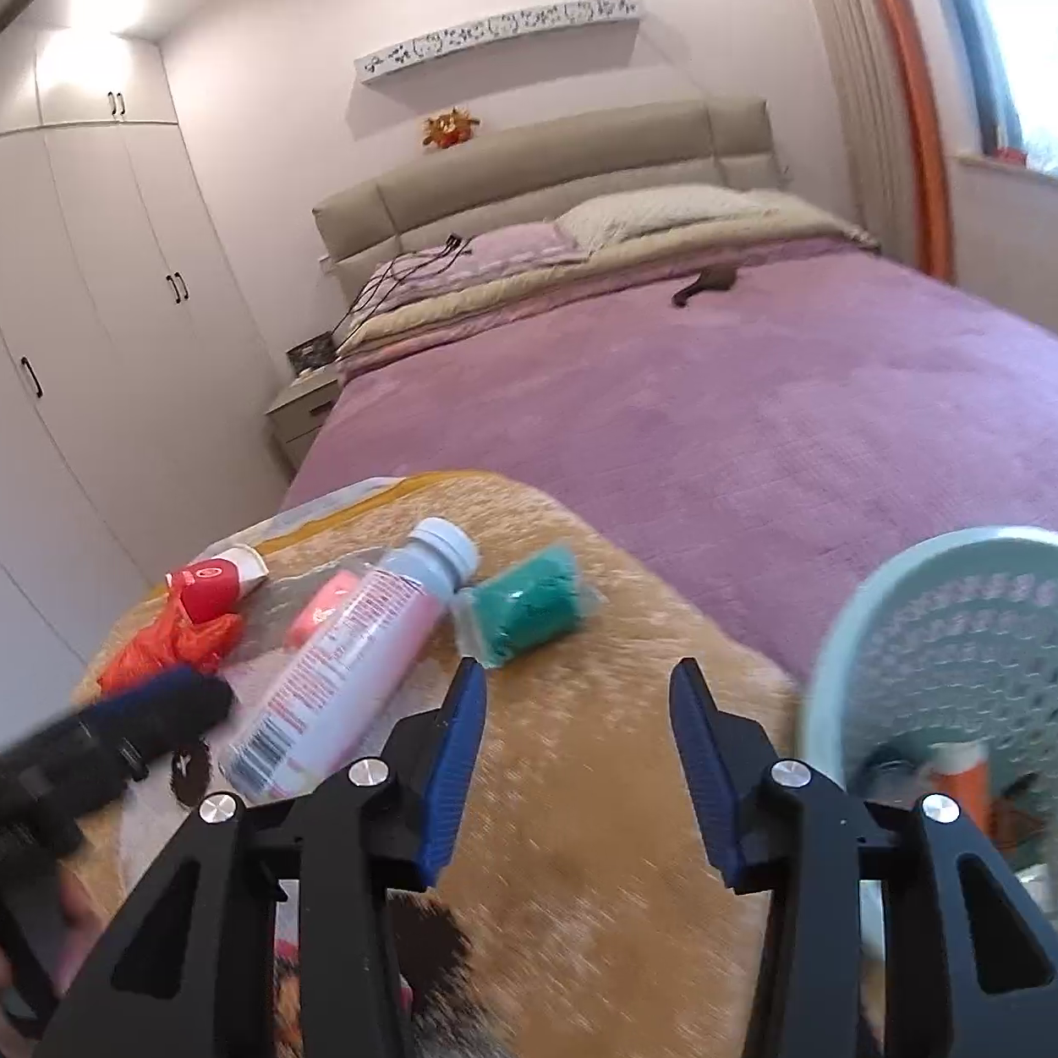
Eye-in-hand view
(1) Would pushing the green packet near [525, 610] away from the red cup near [208, 589] send it rightward in this image?
Solution: Yes
(2) Held up as a printed transparency and seen from its reverse side, which side of the green packet near [525, 610] would the pink plastic bottle near [348, 660] be on, right or left?
Solution: Right
(3) Suppose the pink plastic bottle near [348, 660] gets bumped rightward in the photo. Does that move it toward the centre?
Solution: Yes
